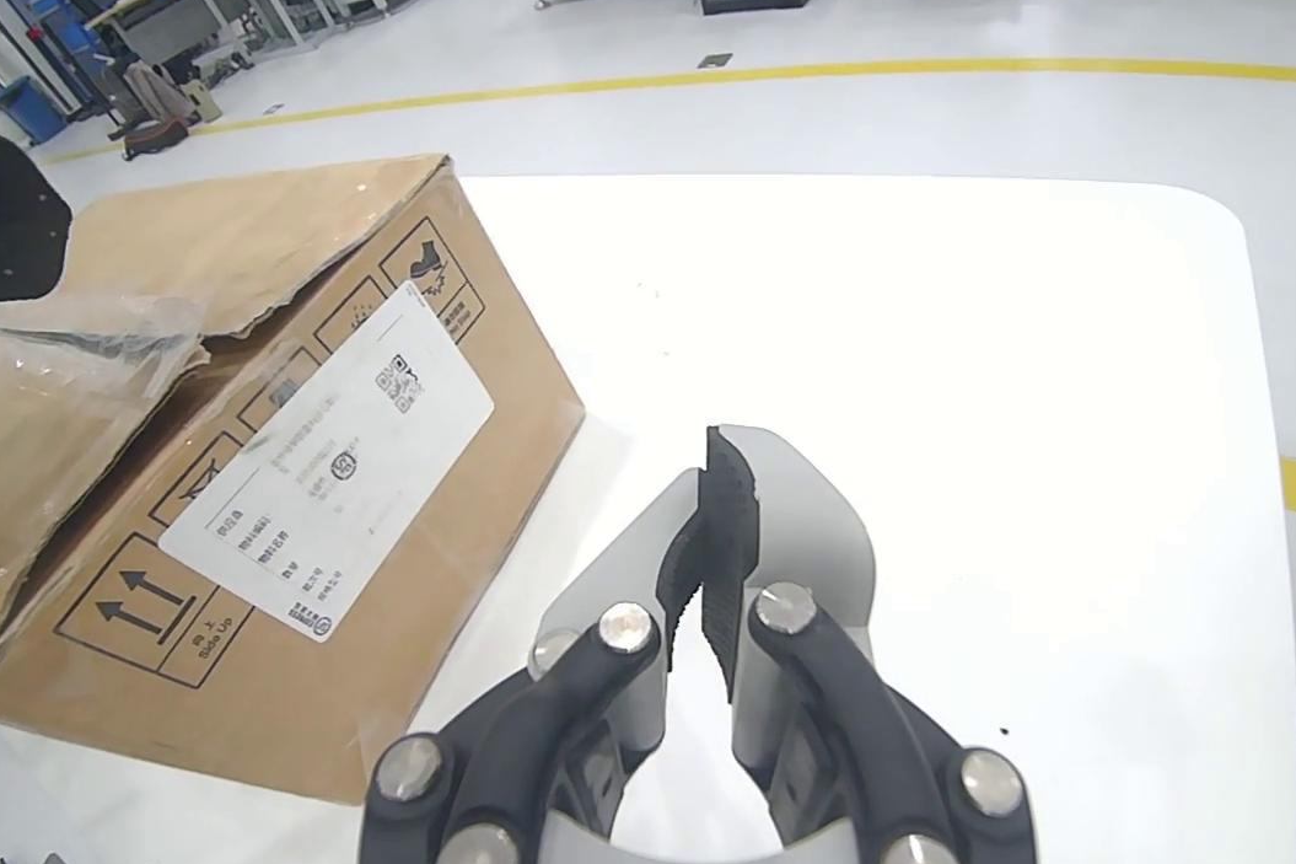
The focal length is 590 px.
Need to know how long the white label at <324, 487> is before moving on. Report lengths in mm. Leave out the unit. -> 127
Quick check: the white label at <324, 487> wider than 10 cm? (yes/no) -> No
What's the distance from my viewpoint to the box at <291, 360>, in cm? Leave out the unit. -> 20.0
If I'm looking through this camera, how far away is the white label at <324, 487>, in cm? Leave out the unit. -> 21.8
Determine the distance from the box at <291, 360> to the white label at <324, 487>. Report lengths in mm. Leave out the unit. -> 48
